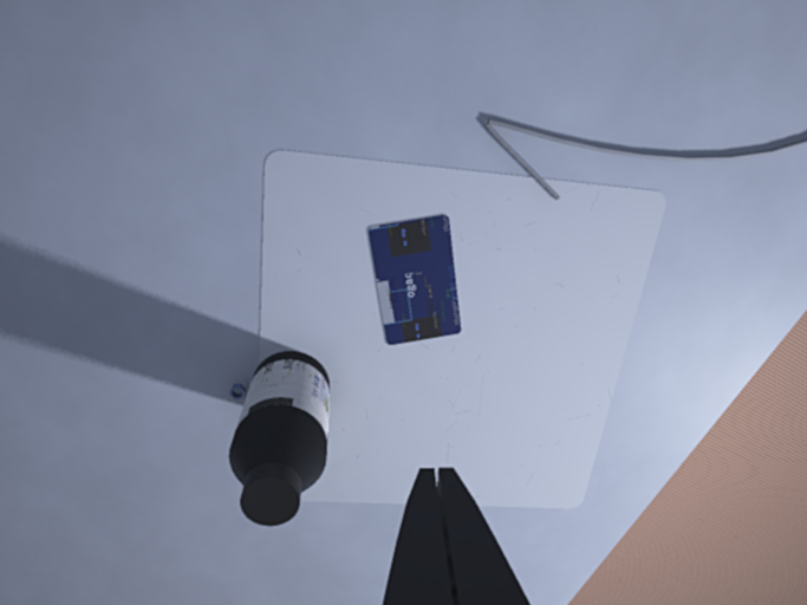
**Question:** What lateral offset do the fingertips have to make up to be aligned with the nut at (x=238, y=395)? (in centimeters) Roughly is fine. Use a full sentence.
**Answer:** The sideways correction needed to align the end effector with the nut at (x=238, y=395) is 12 cm to the left.

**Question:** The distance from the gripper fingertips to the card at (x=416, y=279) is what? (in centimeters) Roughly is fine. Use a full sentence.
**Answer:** Right now, the card at (x=416, y=279) is 26 cm from the gripper tips.

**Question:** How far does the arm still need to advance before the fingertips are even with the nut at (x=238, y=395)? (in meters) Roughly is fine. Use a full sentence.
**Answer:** In the pointing direction, the distance still to close between the jaws and the nut at (x=238, y=395) is 0.23 m.

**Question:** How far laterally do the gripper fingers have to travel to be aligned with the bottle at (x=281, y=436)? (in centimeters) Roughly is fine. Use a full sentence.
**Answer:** Centering the tool tip on the bottle at (x=281, y=436) calls for a sideways translation of 7 cm to the left.

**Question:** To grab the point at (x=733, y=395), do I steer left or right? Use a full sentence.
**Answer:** To reach the point at (x=733, y=395), the hand has to go right.

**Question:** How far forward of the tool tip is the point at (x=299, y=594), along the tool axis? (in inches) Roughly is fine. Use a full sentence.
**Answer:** The forward distance from the fingertips along the tool axis to the point at (x=299, y=594) is 8 in.

